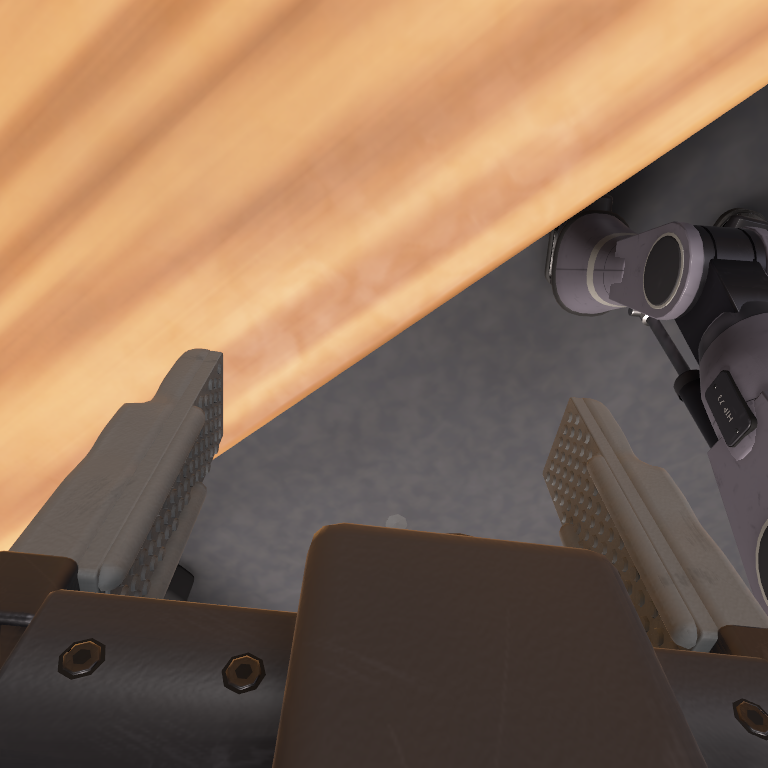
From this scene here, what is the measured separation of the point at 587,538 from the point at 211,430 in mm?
97

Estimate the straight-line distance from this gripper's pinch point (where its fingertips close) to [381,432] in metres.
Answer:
1.12

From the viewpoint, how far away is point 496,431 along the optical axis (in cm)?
127.4

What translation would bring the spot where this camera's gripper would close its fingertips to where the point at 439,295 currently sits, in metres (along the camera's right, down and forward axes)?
(0.031, -0.062, 0.172)

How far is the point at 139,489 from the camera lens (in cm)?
9.9

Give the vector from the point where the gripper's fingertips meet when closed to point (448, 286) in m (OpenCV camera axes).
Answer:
(0.036, -0.067, 0.170)

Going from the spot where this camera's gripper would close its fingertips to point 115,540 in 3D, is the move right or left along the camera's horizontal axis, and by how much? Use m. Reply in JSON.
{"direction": "left", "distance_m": 0.046}

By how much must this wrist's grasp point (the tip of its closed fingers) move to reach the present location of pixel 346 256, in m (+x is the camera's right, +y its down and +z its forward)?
(-0.024, -0.082, 0.161)

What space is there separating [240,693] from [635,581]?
0.08 m

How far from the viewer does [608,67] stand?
27.2 cm

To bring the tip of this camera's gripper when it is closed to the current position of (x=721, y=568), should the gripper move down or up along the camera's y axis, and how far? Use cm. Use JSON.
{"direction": "down", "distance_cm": 2.5}

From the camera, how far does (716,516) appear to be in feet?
4.60

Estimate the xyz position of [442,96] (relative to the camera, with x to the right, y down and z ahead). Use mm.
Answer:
(29, -144, 278)

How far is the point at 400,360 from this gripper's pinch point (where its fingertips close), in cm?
102.7

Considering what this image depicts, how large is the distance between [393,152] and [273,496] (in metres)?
1.18

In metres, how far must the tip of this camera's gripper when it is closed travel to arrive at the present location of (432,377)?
1.05

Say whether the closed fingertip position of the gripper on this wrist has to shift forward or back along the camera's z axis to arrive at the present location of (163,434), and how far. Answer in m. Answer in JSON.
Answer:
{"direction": "back", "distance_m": 0.044}

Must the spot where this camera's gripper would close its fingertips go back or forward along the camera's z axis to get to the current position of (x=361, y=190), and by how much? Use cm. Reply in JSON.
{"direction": "forward", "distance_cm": 14.3}

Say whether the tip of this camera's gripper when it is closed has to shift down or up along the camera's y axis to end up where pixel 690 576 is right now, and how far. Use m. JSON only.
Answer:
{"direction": "down", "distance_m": 0.025}

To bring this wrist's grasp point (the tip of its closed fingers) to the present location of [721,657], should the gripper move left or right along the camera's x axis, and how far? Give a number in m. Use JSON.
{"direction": "right", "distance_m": 0.042}
